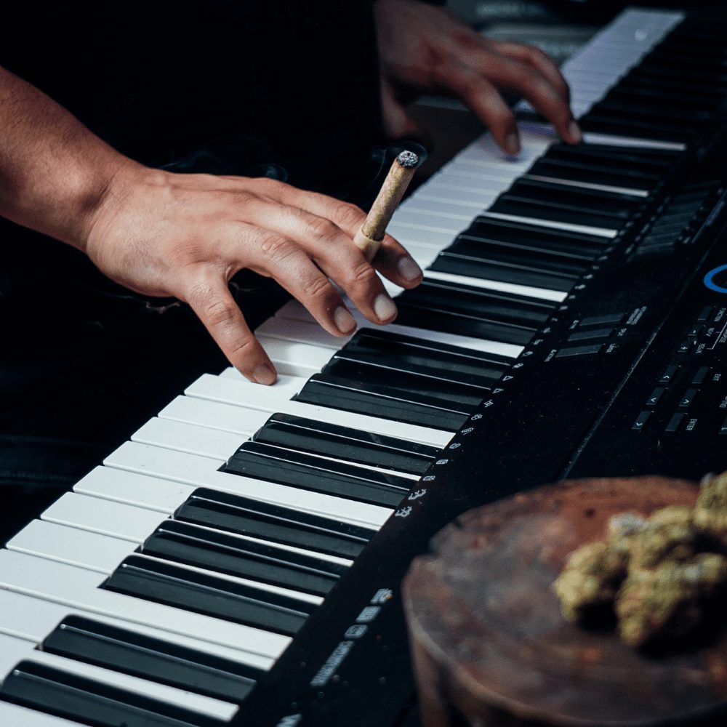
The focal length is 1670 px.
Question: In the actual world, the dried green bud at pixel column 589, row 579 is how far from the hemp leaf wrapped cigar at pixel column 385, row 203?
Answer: 33.4cm.

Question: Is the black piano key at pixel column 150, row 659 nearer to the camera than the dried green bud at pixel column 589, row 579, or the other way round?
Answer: The dried green bud.

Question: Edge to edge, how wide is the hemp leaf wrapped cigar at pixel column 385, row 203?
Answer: 1.1cm.

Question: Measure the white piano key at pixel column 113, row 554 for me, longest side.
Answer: 13.5cm.

